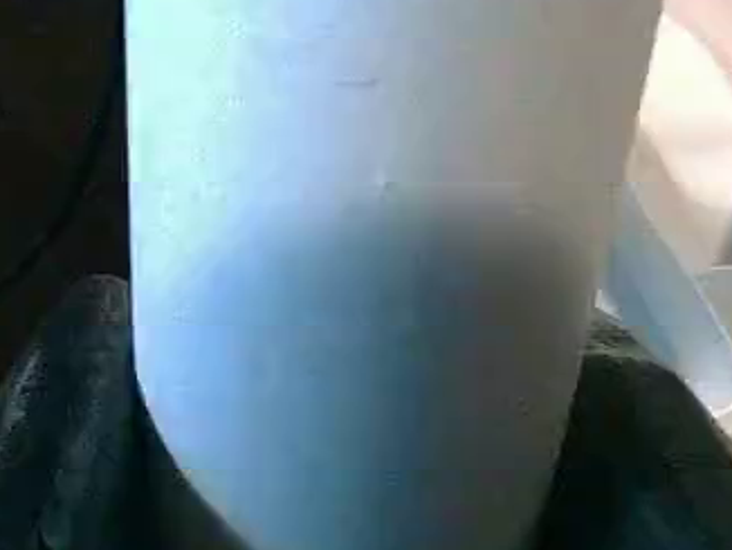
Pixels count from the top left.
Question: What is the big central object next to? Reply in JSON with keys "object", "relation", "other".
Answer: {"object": "large pale object", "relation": "next to", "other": "dark rounded shapes on both sides"}

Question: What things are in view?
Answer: A large pale, smooth object with a rounded end, dark rounded shapes on either side, and a pale bluish strip at the right.

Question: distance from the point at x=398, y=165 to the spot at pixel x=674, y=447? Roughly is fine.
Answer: 36 mm

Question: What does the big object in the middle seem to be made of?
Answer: It seems to be made of smooth, pale plastic.

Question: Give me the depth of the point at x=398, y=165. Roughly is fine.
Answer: 60 mm

